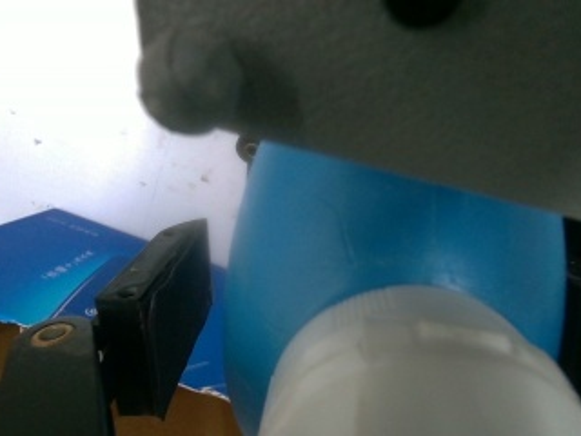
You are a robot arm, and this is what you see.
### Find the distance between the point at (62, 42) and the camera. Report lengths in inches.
About 13.4in.

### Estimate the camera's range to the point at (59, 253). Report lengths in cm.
The depth is 30.5cm.

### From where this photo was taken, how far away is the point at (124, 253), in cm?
About 33.9cm from the camera.

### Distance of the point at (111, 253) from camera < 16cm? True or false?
false

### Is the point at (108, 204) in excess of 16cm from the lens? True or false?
true

